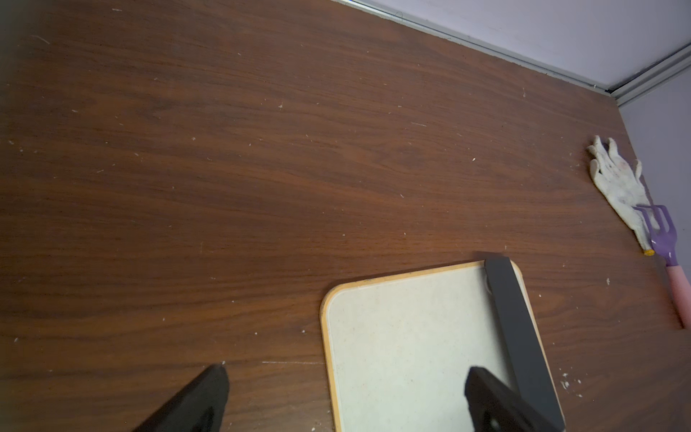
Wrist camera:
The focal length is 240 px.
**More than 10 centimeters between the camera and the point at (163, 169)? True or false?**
true

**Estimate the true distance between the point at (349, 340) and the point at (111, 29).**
34.0 centimeters

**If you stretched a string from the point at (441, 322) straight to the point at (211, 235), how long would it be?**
22.9 centimeters

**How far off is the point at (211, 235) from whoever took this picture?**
20.3 centimeters

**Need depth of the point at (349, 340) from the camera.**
21.5 centimeters

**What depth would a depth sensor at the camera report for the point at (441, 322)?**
24.7 centimeters

